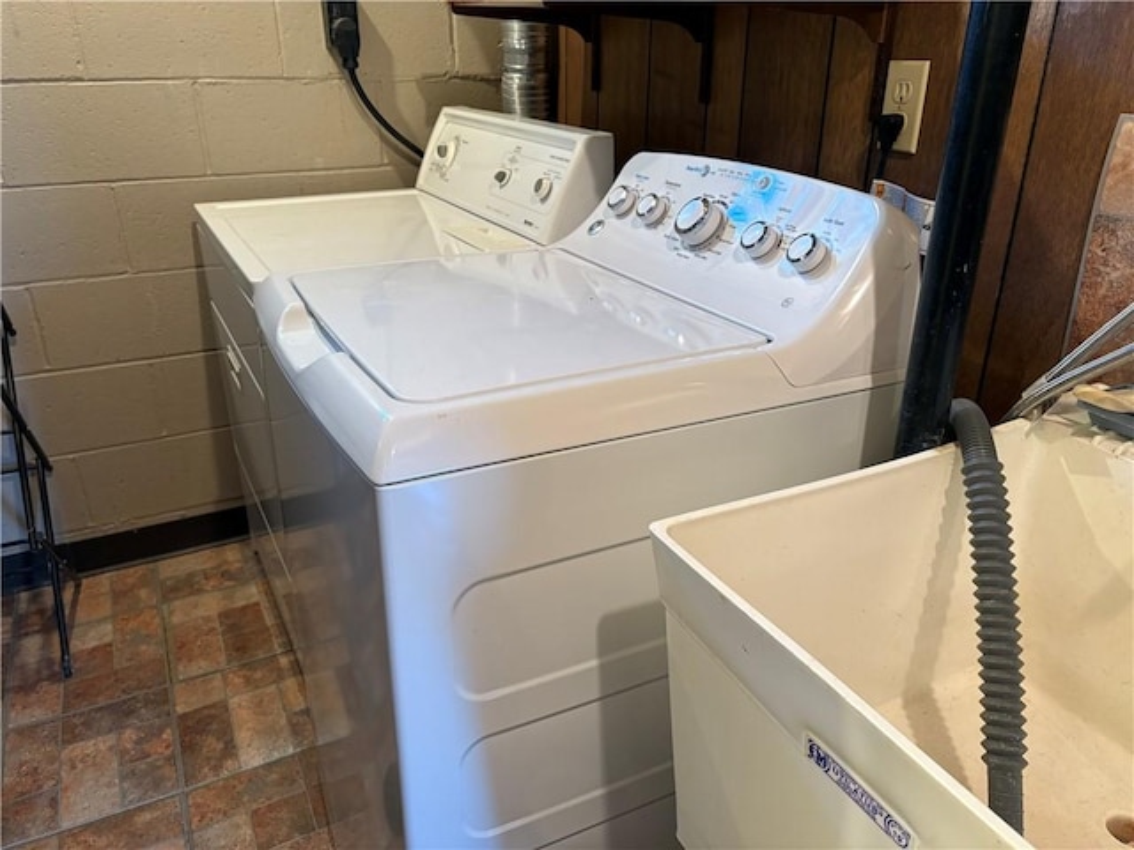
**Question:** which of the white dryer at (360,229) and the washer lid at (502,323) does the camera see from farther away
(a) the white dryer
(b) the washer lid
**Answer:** (a)

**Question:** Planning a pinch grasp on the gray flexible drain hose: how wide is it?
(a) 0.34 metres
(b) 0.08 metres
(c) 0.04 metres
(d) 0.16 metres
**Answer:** (c)

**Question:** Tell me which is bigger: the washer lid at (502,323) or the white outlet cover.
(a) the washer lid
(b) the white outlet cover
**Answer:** (a)

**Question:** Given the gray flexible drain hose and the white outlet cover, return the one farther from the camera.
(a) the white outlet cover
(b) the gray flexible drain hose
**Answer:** (a)

